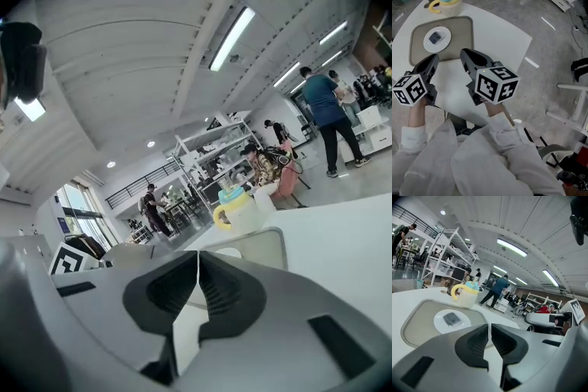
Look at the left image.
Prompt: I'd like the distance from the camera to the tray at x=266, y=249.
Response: 26.2 cm

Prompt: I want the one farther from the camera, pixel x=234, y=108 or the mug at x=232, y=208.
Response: Pixel x=234, y=108

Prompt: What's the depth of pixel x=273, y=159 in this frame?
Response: 140.9 cm

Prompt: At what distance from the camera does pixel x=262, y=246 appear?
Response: 28.1 cm

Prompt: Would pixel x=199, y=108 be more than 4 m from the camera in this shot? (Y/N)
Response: N

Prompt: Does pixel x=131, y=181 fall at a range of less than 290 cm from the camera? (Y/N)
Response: N

